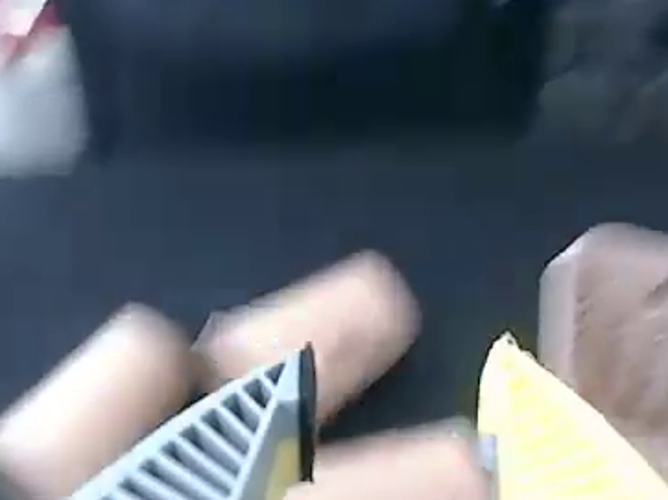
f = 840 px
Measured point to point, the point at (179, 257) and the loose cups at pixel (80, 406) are 133 millimeters apart.
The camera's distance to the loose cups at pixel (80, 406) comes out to 378 millimeters.
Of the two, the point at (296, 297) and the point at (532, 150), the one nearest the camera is the point at (296, 297).
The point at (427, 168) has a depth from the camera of 510 millimeters.
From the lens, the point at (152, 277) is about 485 millimeters away.
